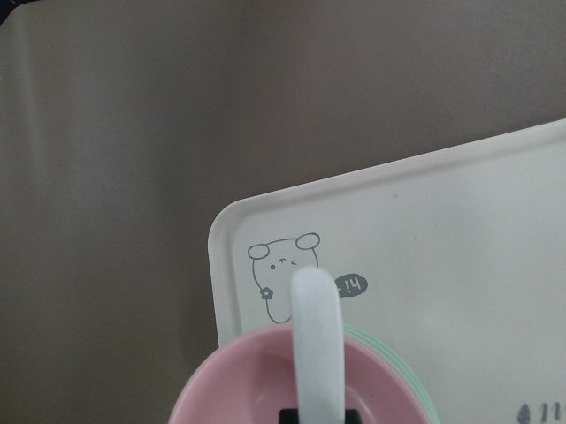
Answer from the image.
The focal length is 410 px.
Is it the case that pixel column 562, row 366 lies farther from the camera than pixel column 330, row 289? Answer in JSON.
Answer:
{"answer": true}
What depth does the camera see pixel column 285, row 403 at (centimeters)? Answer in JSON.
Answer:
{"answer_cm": 26.4}
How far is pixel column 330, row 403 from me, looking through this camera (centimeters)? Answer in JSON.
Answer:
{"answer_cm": 15.0}
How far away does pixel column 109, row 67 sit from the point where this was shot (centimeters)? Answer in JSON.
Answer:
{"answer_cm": 41.8}
